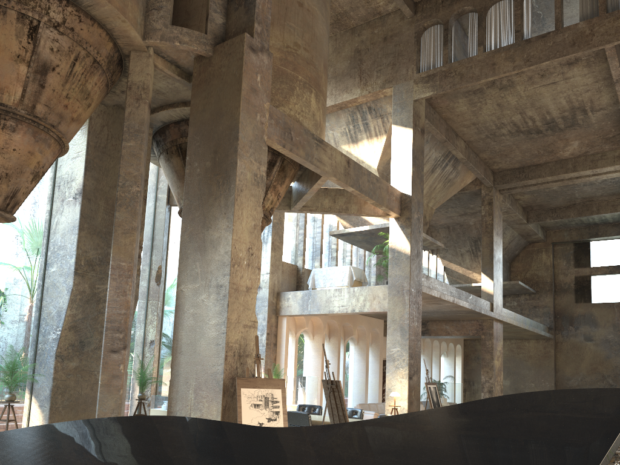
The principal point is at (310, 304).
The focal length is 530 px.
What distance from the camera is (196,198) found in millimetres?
7860

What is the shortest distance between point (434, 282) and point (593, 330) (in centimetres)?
1480

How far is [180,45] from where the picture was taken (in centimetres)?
784

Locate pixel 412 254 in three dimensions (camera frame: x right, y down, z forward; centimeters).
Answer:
(258, -125, 1339)

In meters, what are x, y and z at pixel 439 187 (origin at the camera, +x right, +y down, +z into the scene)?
(4.60, -4.14, 18.84)

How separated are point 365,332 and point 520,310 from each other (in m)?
11.6

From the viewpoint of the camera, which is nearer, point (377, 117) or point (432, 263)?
point (377, 117)

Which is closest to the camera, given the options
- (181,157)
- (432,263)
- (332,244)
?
(181,157)

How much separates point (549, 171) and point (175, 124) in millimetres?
13888

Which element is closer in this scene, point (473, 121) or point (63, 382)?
point (63, 382)

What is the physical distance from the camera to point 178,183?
10.8m

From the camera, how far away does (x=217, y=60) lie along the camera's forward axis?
7.99 m

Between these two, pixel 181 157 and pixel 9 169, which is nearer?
pixel 9 169

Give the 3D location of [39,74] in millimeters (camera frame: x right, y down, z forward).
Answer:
(-3600, -3052, 7070)

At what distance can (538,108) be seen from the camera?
15.1 meters

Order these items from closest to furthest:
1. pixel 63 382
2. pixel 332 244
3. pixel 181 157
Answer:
pixel 63 382, pixel 181 157, pixel 332 244

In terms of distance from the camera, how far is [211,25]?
807 cm

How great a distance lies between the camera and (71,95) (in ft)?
24.8

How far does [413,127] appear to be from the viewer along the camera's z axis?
1374cm

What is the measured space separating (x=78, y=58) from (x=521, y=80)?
11.0 m

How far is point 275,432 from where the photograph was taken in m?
0.81

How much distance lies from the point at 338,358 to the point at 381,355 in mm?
3073

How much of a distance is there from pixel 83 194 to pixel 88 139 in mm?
1018
